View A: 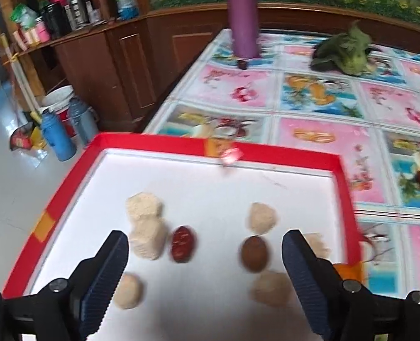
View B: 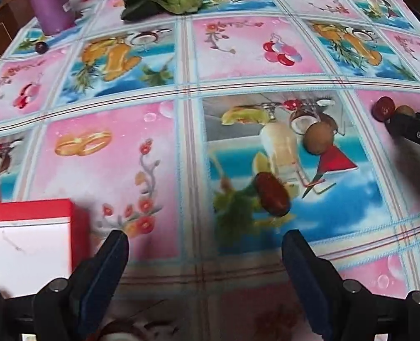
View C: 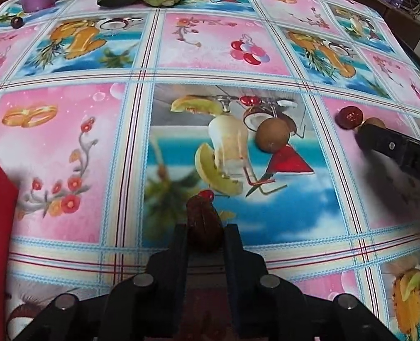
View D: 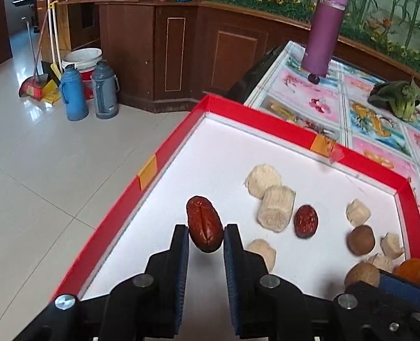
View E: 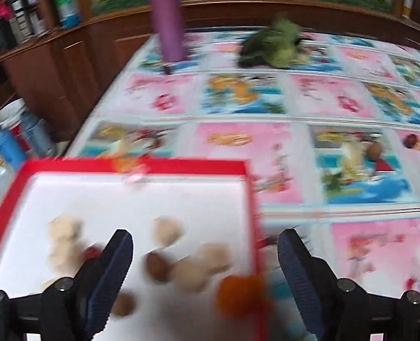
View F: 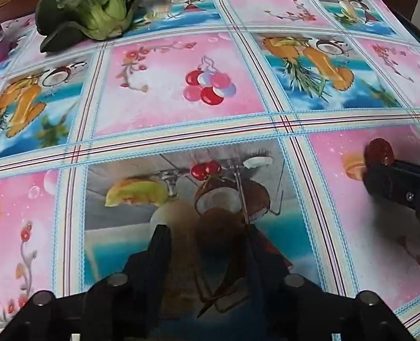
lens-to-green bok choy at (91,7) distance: 198 mm
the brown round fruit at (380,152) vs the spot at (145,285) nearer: The spot at (145,285)
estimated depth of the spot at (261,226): 131 mm
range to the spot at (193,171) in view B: 171 mm
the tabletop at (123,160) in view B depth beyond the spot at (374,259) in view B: 46 mm
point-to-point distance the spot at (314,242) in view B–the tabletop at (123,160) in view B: 140 mm
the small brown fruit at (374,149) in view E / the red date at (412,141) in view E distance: 82 mm
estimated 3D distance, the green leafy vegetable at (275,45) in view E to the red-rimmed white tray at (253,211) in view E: 318 mm
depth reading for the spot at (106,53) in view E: 1252 mm
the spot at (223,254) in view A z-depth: 191 mm
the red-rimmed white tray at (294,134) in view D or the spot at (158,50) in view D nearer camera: The red-rimmed white tray at (294,134) in view D
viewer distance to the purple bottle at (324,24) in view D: 418 mm
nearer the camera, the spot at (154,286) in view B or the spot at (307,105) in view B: The spot at (154,286) in view B
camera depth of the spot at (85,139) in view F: 164 mm
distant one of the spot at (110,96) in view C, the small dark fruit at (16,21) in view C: The small dark fruit at (16,21) in view C
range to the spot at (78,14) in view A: 1261 mm
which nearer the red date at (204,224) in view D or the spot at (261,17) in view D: The red date at (204,224) in view D
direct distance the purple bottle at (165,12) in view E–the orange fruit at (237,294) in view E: 467 mm
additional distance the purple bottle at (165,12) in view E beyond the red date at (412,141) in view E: 143 mm
